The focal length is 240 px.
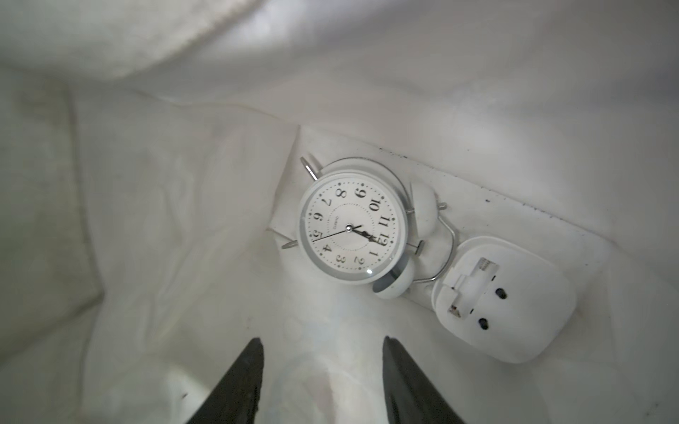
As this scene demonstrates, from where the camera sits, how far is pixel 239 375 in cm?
7.5

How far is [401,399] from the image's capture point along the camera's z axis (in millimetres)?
77

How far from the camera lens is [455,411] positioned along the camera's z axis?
0.688ft

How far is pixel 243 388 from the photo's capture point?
0.076m

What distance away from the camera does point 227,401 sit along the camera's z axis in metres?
0.066
